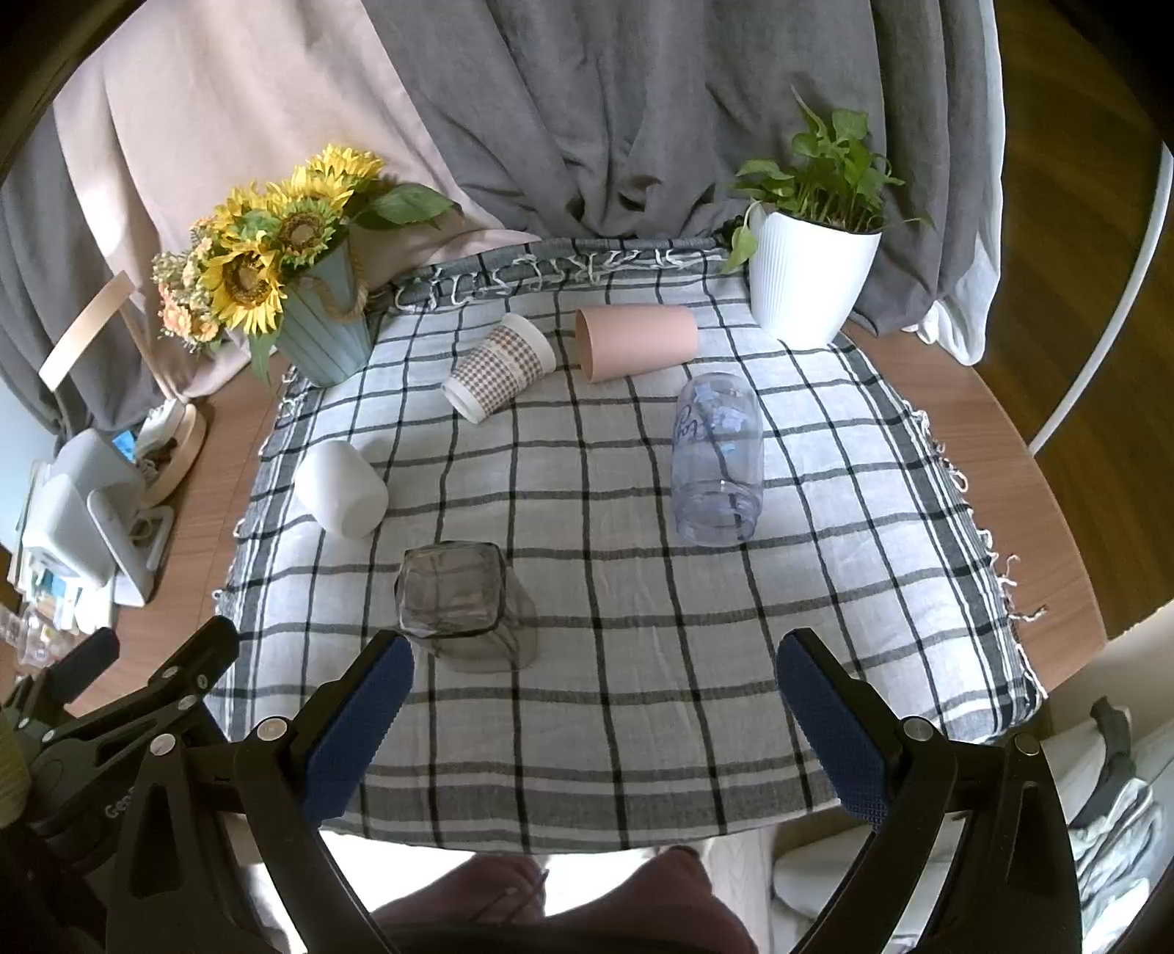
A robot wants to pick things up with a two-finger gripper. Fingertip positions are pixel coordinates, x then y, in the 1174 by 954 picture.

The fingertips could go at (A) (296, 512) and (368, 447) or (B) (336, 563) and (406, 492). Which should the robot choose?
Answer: A

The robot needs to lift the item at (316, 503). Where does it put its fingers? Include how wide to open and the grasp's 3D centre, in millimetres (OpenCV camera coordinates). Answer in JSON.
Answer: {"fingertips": [[313, 526], [372, 455]], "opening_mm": 79, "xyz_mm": [-208, -12, 334]}

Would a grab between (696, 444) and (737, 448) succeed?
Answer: No

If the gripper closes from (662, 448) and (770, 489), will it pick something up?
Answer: Yes

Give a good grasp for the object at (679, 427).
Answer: [[657, 448], [774, 458]]

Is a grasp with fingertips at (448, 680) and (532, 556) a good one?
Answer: Yes

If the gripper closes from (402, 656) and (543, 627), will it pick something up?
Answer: Yes

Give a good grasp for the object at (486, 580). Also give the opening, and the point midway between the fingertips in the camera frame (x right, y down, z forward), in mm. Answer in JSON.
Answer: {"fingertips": [[404, 638], [530, 571]], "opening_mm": 87, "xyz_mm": [-75, 59, 253]}

